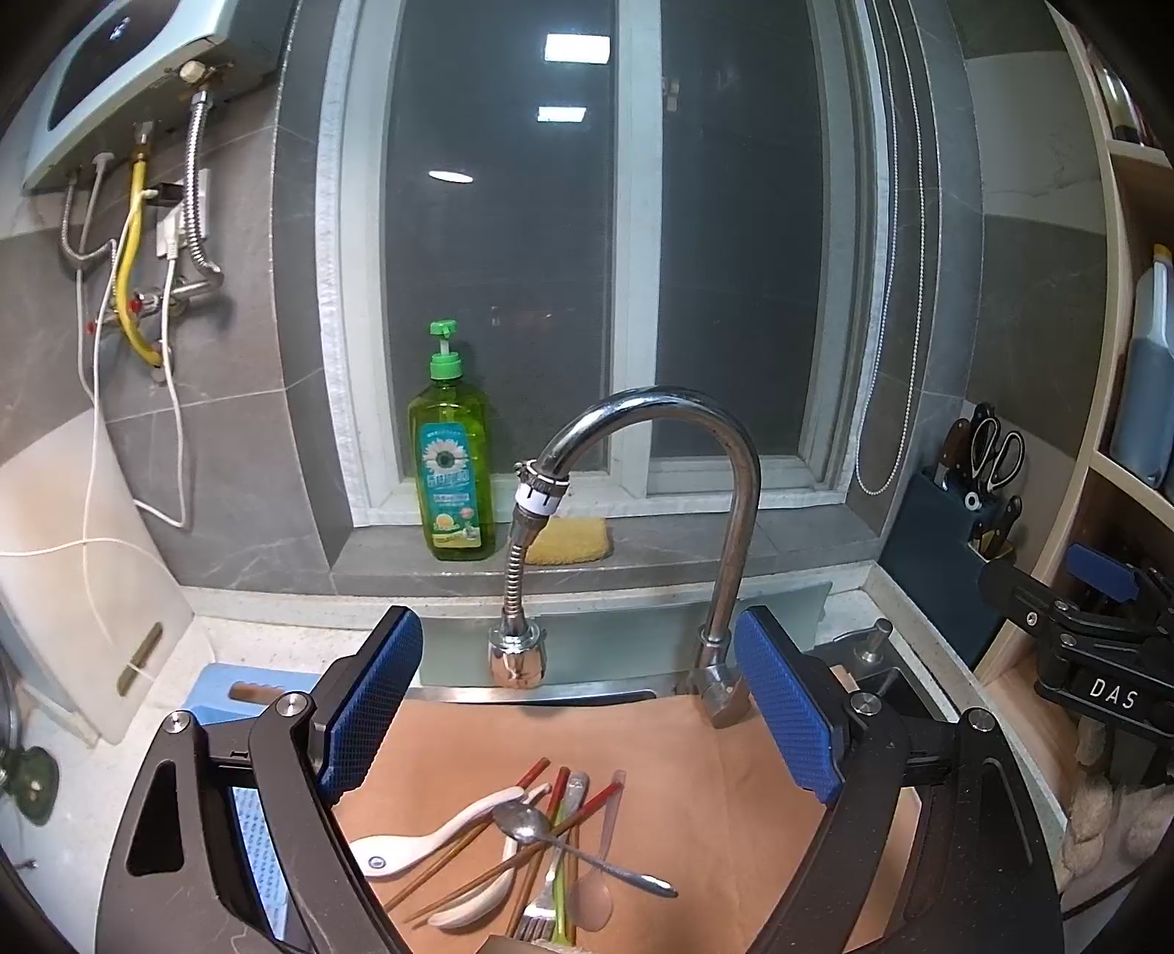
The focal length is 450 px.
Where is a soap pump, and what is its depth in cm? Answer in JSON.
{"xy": [446, 415], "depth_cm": 46.1}
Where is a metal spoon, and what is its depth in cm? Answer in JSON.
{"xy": [523, 823], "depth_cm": 28.4}
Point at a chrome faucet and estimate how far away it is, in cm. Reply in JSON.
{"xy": [544, 478], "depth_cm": 28.2}
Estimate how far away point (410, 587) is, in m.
0.52
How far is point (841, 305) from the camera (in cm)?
59.4
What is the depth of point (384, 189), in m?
0.43
